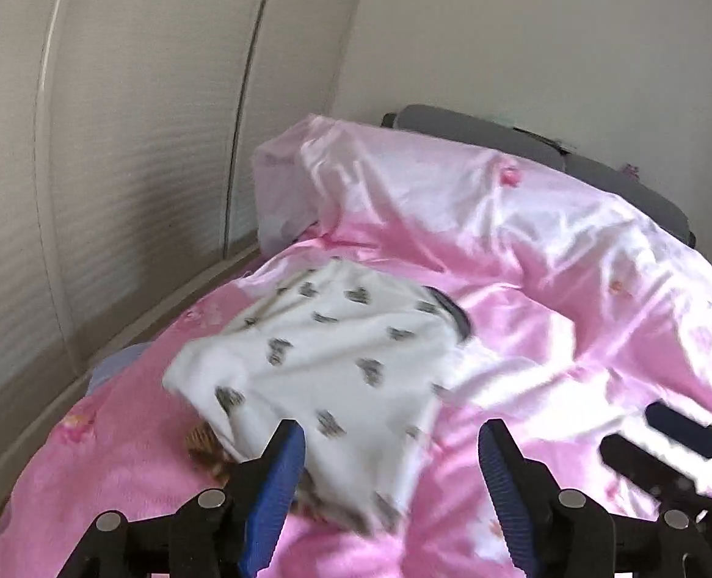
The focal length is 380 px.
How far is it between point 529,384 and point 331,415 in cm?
29.9

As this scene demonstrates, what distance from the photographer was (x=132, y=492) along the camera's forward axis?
23.8cm

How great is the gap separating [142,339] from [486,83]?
6.801ft

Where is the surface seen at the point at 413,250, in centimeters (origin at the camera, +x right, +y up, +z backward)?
(9.0, 6.2, -59.5)

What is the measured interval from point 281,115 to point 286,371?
1638 mm

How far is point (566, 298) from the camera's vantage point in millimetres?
547

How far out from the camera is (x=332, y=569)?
0.23 m

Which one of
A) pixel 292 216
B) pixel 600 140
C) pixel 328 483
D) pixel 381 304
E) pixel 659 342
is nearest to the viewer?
pixel 328 483

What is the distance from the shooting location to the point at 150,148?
36.95 inches

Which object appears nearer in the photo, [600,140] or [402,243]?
[402,243]

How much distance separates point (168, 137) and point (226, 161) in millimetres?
354

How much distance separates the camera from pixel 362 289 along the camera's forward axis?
1.130 ft

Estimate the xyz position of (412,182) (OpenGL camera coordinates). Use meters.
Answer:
(0.088, 0.174, -0.588)

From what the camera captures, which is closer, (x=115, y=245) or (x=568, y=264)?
(x=568, y=264)

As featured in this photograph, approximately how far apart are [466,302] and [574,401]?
0.674 feet

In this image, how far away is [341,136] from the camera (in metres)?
0.61

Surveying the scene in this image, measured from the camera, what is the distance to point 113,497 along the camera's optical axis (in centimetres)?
22.9

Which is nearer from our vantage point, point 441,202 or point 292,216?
point 441,202

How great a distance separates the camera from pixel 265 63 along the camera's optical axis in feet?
4.29

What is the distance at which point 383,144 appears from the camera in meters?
0.61

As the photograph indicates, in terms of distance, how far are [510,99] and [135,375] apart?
7.172ft

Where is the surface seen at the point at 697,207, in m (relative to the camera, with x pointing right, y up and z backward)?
(2.138, 0.611, -1.615)

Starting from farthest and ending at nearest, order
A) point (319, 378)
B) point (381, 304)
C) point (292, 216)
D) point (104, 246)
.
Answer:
point (104, 246) → point (292, 216) → point (381, 304) → point (319, 378)
